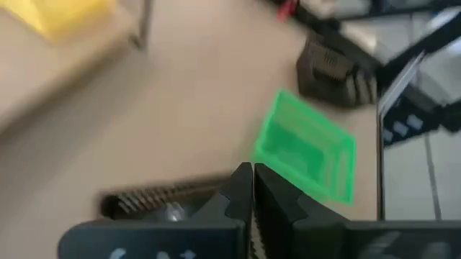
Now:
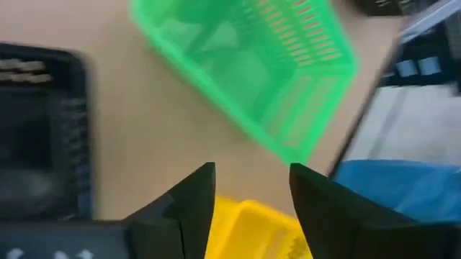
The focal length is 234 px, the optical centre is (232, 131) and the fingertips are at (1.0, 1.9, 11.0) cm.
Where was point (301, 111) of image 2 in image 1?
[338, 173]
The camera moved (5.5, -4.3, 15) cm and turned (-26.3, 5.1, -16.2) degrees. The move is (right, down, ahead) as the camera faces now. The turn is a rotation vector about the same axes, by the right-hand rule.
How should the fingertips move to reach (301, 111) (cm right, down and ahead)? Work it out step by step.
In image 1: (338, 173)
Lens distortion: small, but there's too little parallax to triangulate reliably
Depth ≈ 20.8 cm
Right of the camera = (x - centre x) × depth / focal length = (301 - 232) × 20.8 / 234 = 6.1 cm
Down from the camera = (y - centre y) × depth / focal length = (111 - 131) × 20.8 / 234 = -1.8 cm
Offset = (right, down, depth) - fingertips = (6.1, -1.8, 20.8) - (1.0, 1.9, 11.0) = (5.1, -3.7, 9.8) cm
Between the fingers? no
